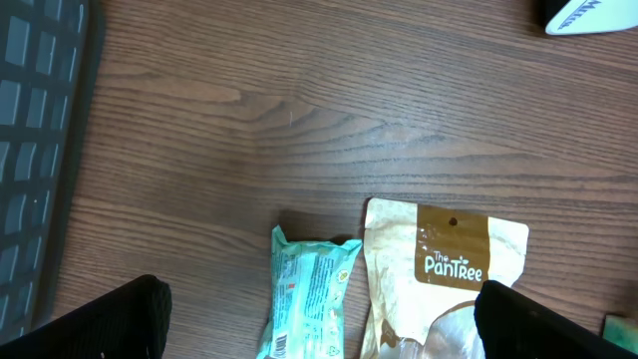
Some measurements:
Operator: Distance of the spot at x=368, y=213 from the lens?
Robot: ~11.3 in
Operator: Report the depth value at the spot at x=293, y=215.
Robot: ~11.6 in
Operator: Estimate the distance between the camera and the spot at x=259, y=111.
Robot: ~11.3 in
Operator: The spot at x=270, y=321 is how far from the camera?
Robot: ~11.3 in
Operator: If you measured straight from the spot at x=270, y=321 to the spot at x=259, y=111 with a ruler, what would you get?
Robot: ~7.4 in
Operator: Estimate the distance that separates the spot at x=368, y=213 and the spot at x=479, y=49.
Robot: ~7.0 in
